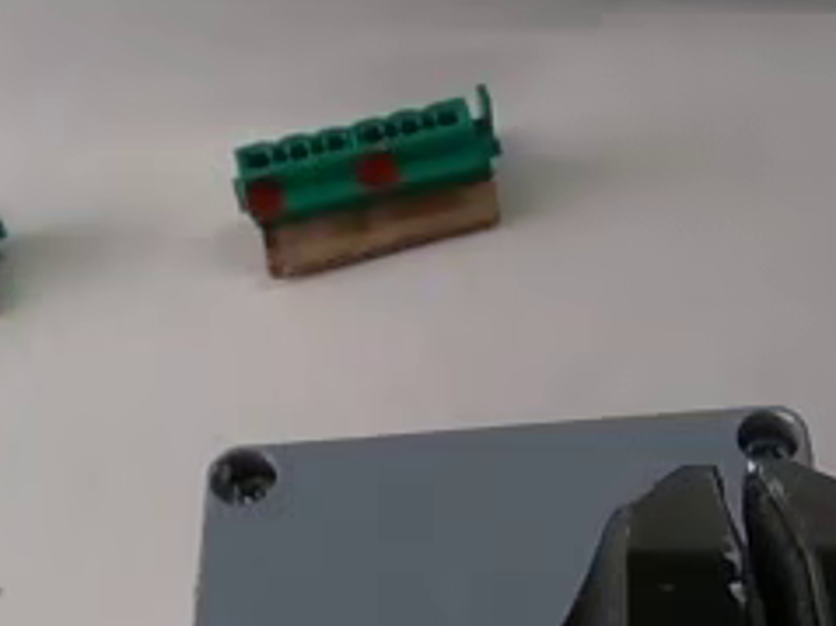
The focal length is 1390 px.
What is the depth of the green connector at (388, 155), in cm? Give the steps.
True span: about 4.7 cm
Endpoints: (240, 193), (491, 130)
Span in the image = sqrt((491 - 240)^2 + (193 - 130)^2) = 259 px
Depth = focal length * true span / span in the image = 1390 * 4.7 / 259 = 25.2 cm
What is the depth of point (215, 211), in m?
0.265
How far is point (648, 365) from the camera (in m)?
0.242
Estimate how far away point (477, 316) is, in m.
0.249
